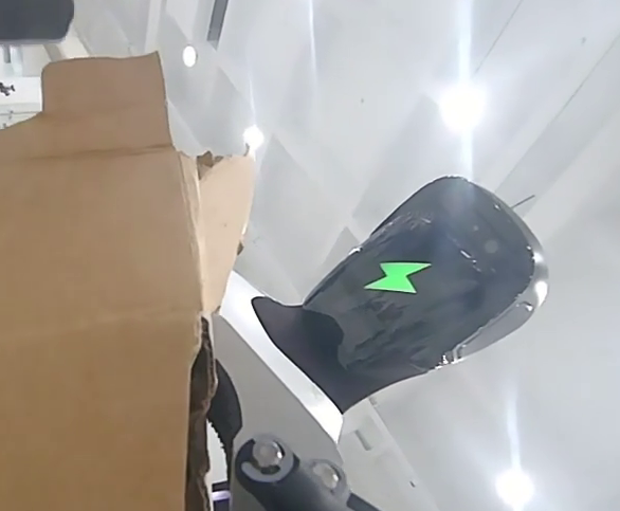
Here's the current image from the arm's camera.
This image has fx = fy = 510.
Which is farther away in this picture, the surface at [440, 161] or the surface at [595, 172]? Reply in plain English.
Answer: The farther one is the surface at [440, 161].
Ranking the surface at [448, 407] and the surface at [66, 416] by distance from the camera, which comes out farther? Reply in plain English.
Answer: The surface at [448, 407] is the more distant one.
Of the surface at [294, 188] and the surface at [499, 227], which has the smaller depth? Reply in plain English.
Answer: The surface at [499, 227].
